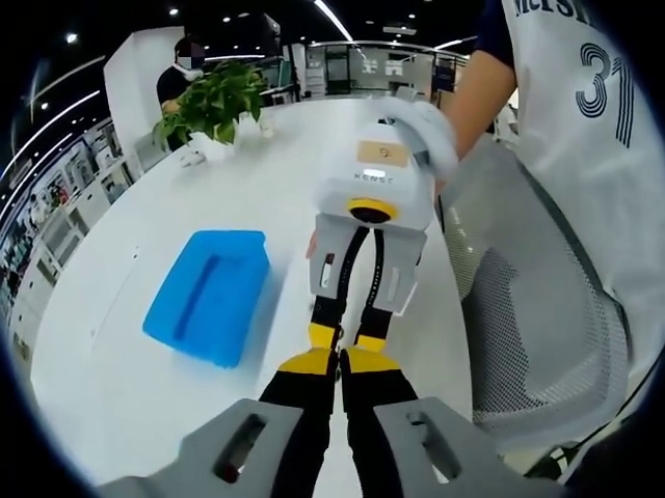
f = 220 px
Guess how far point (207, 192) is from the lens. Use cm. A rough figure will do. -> 47 centimeters
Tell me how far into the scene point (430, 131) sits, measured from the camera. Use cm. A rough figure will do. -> 10 centimeters
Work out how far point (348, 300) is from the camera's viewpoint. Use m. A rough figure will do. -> 0.25 meters
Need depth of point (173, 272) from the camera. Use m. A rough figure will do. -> 0.23 meters
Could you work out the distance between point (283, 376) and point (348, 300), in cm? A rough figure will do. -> 18 centimeters
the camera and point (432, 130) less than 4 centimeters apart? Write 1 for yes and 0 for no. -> 0
